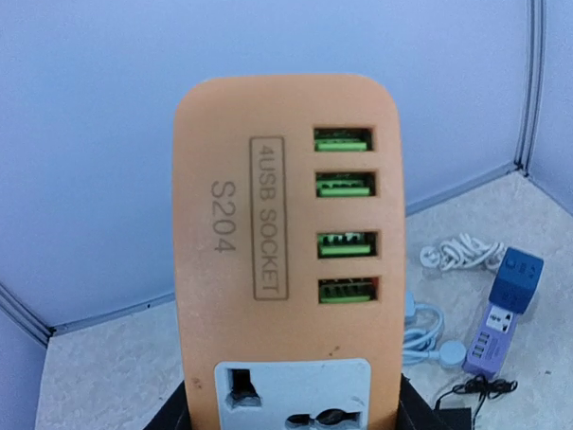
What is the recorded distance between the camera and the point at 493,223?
543mm

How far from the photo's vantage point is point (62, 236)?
49.1 centimetres

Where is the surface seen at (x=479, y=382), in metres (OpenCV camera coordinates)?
(0.245, 0.212, 0.339)

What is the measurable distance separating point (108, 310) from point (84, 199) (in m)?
0.27

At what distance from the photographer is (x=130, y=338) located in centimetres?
54.2

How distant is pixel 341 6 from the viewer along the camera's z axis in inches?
15.65

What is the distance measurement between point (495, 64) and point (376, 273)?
653mm

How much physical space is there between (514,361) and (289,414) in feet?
1.48

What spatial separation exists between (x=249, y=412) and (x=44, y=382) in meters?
0.70

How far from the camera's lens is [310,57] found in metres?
0.43

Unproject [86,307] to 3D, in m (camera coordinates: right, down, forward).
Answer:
(-0.420, 0.194, 0.600)

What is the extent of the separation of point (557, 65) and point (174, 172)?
29.68 inches

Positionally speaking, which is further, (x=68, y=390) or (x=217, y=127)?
(x=68, y=390)

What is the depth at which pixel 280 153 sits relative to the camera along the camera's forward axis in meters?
0.07

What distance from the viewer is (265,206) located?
0.213ft

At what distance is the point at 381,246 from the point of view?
0.07 m

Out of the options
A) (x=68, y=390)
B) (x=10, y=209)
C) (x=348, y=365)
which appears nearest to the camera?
(x=348, y=365)

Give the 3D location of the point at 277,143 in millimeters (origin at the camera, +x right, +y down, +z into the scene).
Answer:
(-2, -14, 65)

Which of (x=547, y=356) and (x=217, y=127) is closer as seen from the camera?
(x=217, y=127)

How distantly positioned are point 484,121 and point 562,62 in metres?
0.22

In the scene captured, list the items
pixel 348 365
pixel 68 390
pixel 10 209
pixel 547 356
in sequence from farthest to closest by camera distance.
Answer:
pixel 68 390
pixel 10 209
pixel 547 356
pixel 348 365

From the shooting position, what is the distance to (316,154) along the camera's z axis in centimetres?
6.5

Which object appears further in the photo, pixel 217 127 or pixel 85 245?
pixel 85 245
